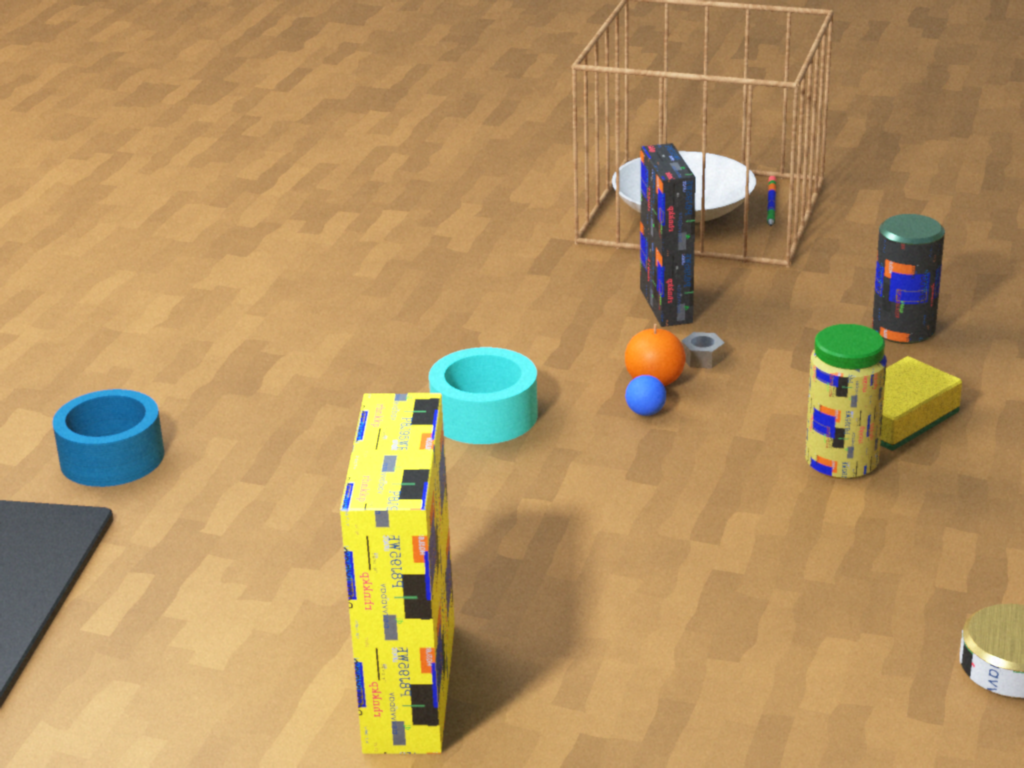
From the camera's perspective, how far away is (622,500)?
1.754 m

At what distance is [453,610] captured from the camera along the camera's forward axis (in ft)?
5.211

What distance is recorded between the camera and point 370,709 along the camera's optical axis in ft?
4.732

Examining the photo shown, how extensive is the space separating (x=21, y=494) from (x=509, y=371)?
484 mm

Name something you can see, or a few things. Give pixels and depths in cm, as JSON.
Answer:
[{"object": "nut", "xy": [703, 350], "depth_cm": 194.9}, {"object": "ball", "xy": [645, 395], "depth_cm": 185.6}]

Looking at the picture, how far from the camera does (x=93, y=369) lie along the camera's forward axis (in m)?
1.995

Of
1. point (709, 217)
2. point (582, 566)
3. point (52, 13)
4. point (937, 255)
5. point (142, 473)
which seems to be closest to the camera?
point (582, 566)

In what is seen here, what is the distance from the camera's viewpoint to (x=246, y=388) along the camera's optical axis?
195.1cm

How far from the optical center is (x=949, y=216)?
224.9 centimetres

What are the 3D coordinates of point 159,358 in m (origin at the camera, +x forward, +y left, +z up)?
(2.011, 0.371, 0.027)

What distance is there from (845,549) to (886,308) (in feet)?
1.261

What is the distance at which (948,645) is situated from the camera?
1.558m

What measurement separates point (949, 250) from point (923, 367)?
34.1cm

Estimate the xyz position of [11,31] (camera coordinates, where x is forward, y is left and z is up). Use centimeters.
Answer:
(290.2, 76.0, 53.5)

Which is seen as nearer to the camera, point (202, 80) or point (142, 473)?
point (142, 473)

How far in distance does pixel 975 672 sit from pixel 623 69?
85.2 centimetres

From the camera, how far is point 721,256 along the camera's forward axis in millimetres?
2165

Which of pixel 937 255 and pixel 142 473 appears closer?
pixel 142 473
